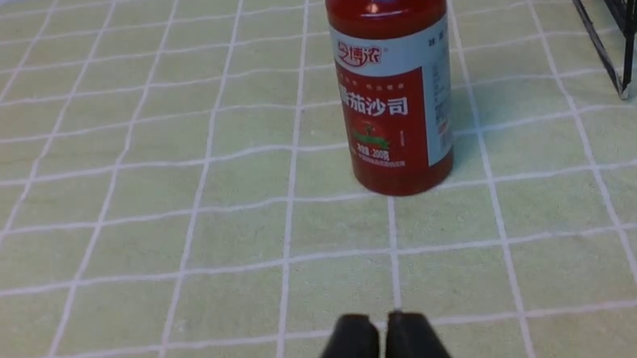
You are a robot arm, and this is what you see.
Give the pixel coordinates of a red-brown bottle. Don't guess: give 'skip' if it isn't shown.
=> column 391, row 55
